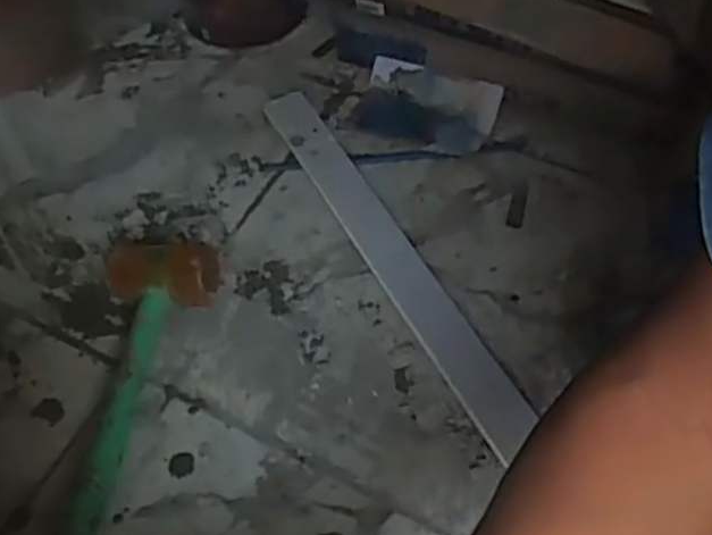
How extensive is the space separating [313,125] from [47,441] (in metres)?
0.423

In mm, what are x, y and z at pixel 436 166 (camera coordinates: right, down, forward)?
(83, -104, 845)

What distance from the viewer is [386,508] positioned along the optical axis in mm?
638

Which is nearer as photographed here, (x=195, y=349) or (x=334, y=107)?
(x=195, y=349)

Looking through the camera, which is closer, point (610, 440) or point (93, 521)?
point (610, 440)

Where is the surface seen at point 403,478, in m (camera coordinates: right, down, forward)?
(0.039, 0.173, 0.652)

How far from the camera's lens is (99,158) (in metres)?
0.880

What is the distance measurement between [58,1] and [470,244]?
556mm

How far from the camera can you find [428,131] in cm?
87.6

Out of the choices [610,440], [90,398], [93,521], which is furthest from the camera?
[90,398]

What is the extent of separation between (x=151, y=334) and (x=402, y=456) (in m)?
0.242

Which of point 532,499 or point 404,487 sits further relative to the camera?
point 404,487

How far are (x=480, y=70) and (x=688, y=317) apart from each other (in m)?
0.598

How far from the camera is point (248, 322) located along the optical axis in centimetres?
75.1

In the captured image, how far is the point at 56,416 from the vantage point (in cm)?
69.7

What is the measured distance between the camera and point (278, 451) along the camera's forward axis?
2.200 feet

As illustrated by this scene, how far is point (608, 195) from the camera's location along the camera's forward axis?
79.1cm

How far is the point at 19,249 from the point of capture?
32.05 inches

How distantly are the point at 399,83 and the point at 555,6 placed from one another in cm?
17.8

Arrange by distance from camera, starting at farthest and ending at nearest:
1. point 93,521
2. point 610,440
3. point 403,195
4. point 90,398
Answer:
point 403,195 > point 90,398 > point 93,521 > point 610,440

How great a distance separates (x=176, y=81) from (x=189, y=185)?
0.529ft

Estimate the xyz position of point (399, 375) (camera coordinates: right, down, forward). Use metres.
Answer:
(0.037, 0.095, 0.703)

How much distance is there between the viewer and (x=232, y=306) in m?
0.763
